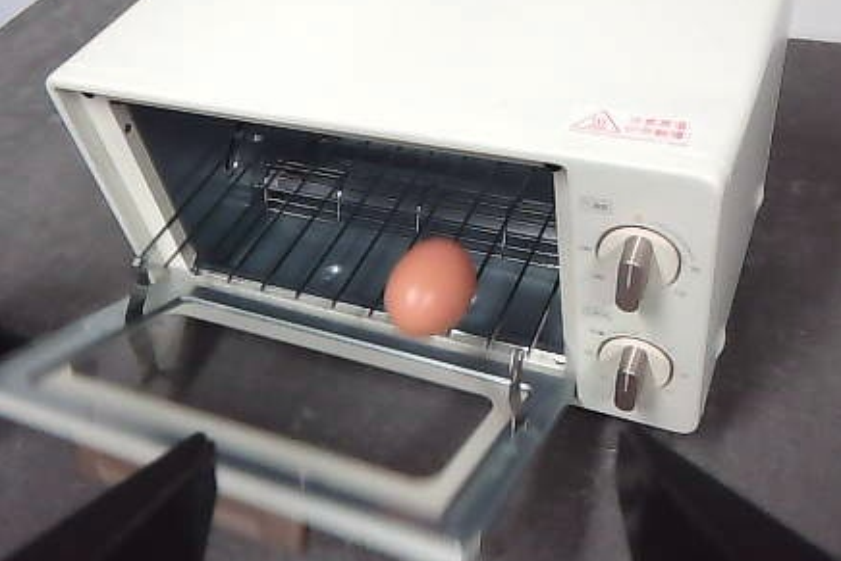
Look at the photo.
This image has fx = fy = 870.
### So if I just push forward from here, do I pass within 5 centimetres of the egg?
no

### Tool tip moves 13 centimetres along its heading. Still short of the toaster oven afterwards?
yes

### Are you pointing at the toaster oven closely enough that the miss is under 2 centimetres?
no

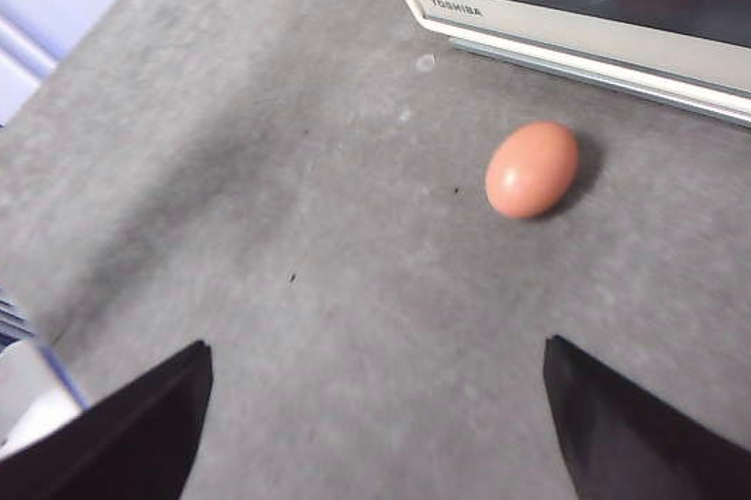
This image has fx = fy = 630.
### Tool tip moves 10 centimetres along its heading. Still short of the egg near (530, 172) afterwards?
yes

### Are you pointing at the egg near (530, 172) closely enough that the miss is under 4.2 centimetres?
no

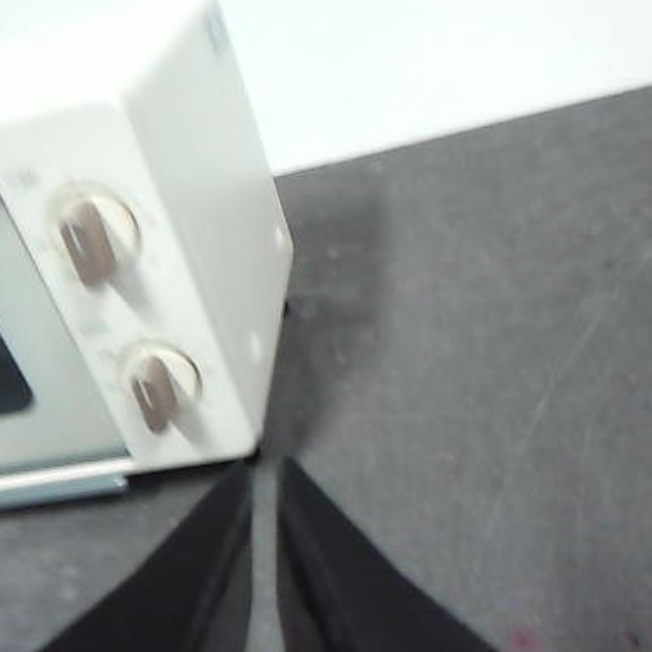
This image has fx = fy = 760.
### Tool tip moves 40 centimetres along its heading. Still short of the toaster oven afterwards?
no

